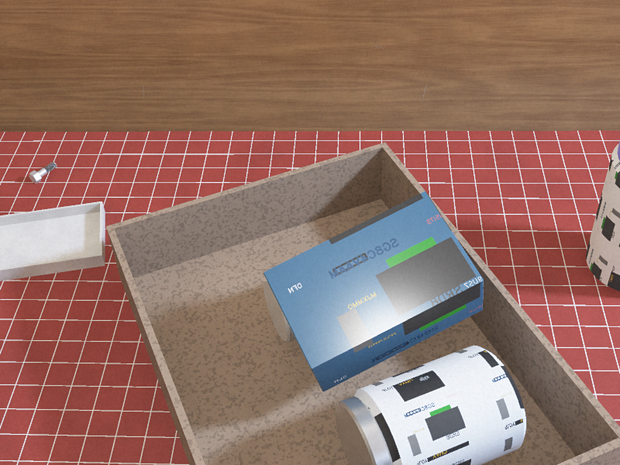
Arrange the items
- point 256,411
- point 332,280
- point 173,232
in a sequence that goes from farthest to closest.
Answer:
1. point 173,232
2. point 256,411
3. point 332,280

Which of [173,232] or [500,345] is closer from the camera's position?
[500,345]

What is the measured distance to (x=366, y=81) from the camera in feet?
3.602

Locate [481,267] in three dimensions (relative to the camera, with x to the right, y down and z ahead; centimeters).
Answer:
(15.3, 3.1, 76.2)

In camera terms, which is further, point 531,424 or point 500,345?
point 500,345

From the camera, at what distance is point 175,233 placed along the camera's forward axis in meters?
0.853

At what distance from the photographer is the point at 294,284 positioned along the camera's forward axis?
2.273ft

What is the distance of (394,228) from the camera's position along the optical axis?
0.701 m

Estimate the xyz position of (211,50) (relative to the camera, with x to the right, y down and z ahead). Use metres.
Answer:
(-0.125, -0.229, 1.077)

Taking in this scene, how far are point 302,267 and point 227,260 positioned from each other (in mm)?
199

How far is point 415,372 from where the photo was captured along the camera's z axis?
2.197 feet

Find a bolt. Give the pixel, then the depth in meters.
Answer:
(41, 173), 0.989 meters

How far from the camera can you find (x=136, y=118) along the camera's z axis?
1.155m

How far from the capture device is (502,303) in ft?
2.436

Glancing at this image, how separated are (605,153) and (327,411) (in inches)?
18.86

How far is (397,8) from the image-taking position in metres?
1.025

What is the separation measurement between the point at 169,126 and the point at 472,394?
0.661 m

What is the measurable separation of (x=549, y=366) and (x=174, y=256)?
0.387m
